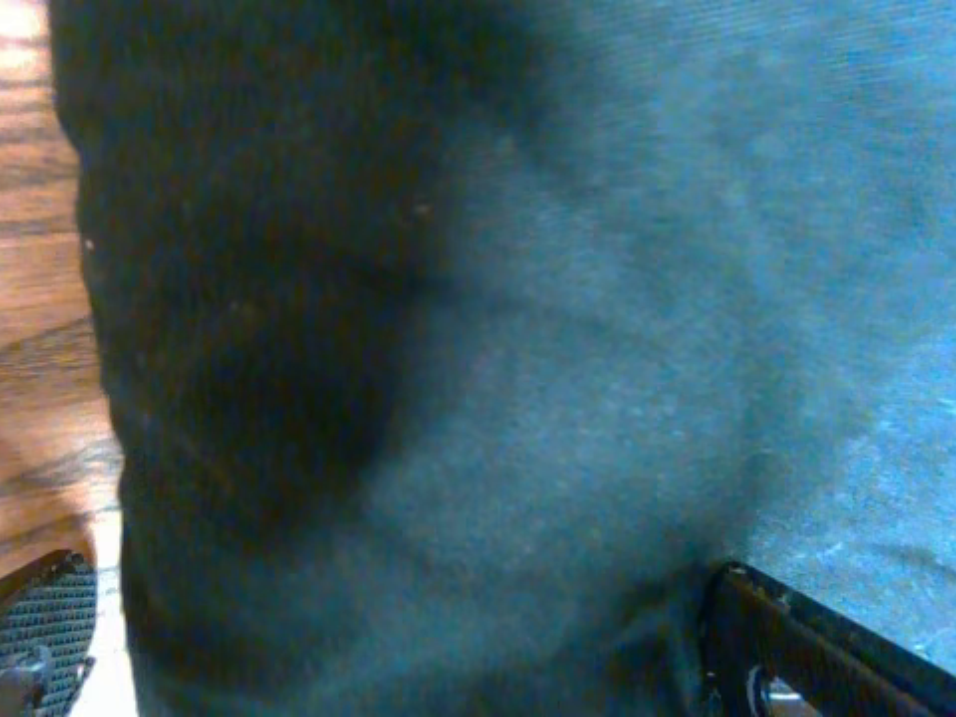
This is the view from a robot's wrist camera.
<question>Follow the gripper's pointing line: does it get within 1 inch of the black cloth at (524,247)? (yes/no)</question>
<answer>no</answer>
